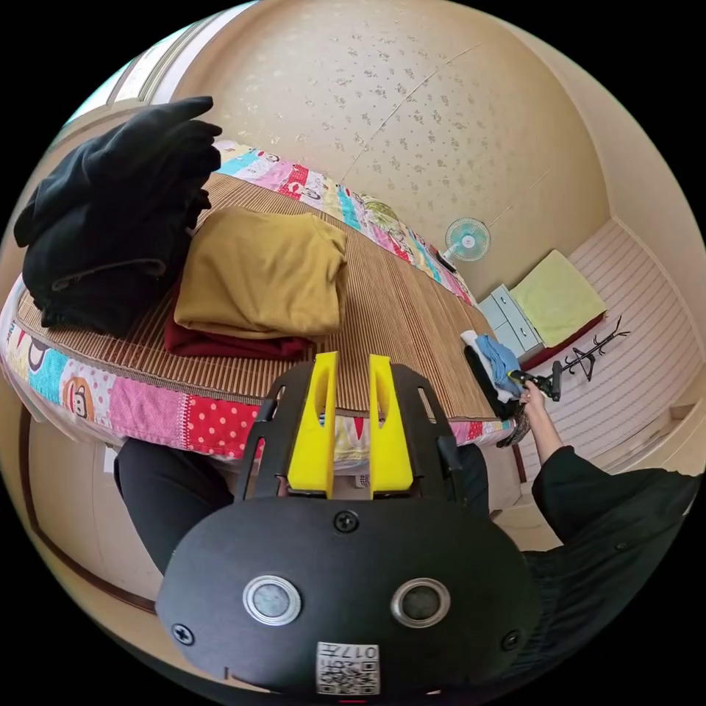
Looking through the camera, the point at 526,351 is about 200.9 centimetres away.
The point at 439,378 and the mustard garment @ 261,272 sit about 67.6 centimetres from each other.
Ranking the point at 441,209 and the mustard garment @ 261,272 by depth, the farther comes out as the point at 441,209.
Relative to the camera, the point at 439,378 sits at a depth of 74.6 centimetres.
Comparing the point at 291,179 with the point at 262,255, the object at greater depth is the point at 291,179.
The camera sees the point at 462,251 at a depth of 161.2 centimetres.
